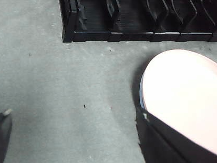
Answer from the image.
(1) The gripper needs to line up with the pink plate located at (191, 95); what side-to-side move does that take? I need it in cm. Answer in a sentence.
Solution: The TCP must translate sideways to align with the pink plate located at (191, 95), by 20.0 cm right.
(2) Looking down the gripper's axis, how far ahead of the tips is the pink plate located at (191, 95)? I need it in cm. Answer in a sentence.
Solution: Projected onto the approach axis, the distance from the fingertips to the pink plate located at (191, 95) comes to 25.8 cm.
